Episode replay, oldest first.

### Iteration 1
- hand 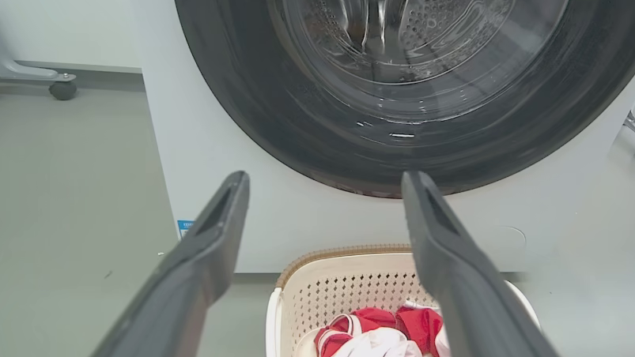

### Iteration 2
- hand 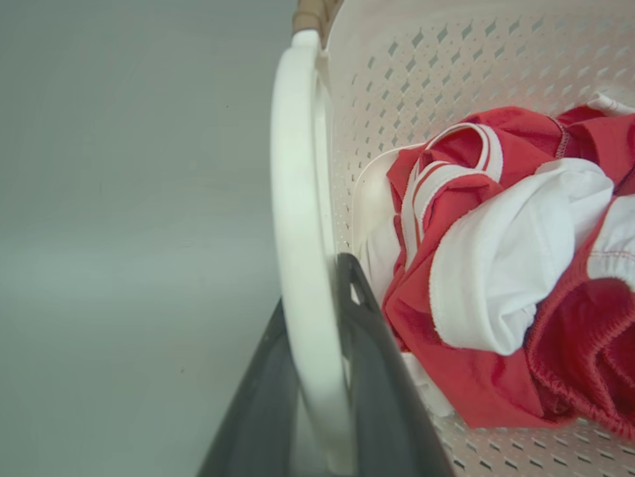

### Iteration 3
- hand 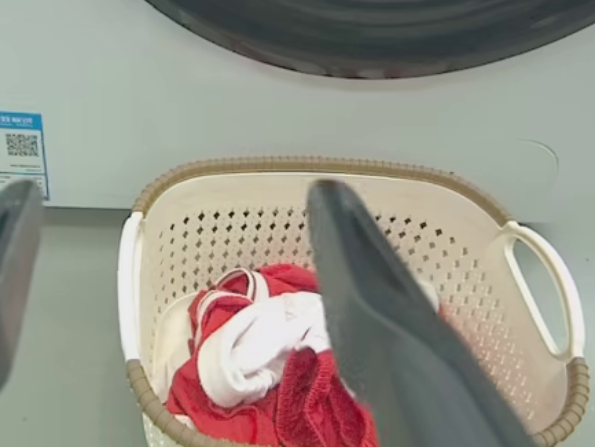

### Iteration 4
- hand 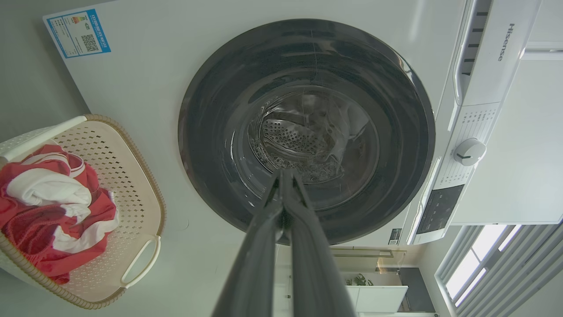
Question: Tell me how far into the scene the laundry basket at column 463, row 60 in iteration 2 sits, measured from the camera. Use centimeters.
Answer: around 17.1 centimetres

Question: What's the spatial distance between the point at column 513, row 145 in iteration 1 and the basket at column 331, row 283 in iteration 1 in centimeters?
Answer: around 29.2 centimetres

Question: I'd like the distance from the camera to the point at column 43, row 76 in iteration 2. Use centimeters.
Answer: around 36.3 centimetres

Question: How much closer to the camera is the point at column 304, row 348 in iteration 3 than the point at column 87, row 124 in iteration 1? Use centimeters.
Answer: 51.5 centimetres

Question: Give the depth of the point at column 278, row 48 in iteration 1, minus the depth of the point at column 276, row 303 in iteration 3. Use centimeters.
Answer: -10.9 centimetres

